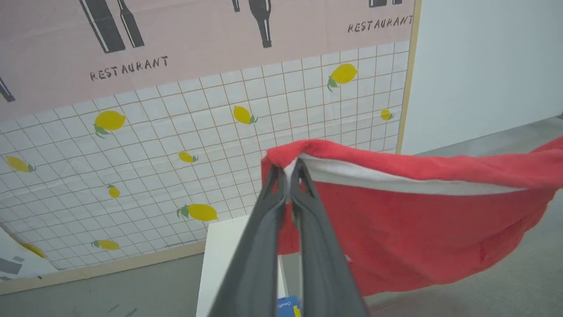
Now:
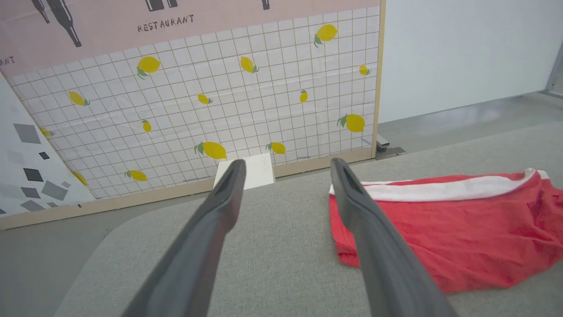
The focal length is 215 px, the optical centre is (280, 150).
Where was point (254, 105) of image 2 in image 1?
[251, 160]
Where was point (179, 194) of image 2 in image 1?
[161, 260]
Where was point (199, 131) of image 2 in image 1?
[182, 193]
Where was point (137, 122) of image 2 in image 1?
[101, 188]
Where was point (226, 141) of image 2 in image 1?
[217, 202]
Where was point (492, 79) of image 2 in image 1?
[512, 106]
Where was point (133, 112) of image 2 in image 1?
[94, 177]
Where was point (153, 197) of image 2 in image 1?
[129, 264]
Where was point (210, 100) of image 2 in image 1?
[195, 158]
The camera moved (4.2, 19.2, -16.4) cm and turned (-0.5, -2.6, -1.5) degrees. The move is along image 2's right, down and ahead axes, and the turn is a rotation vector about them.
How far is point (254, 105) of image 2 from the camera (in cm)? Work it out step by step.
In image 1: (251, 160)
Lens distortion: small
With the camera's turn undone = (251, 160) rotated by (0.5, 2.6, 1.5) degrees = (261, 157)
Parallax in y = 157 - 105 = 52 px
Pixels from centre = 157 - 150 = 7 px
Depth = (focal length * move down - pixels from centre * move ahead) / parallax = (215 * 19.2 - 7 * (-16.4)) / 52 = (4128 - (-114.8)) / 52 = 4242.8 / 52 = 81.6 cm
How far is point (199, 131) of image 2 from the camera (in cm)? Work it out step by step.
In image 1: (182, 193)
Lens distortion: small
With the camera's turn undone = (182, 193) rotated by (0.5, 2.6, 1.5) degrees = (193, 188)
Parallax in y = 188 - 131 = 57 px
Pixels from centre = 188 - 150 = 38 px
Depth = (focal length * move down - pixels from centre * move ahead) / parallax = (215 * 19.2 - 38 * (-16.4)) / 57 = (4128 - (-623.2)) / 57 = 4751.2 / 57 = 83.4 cm
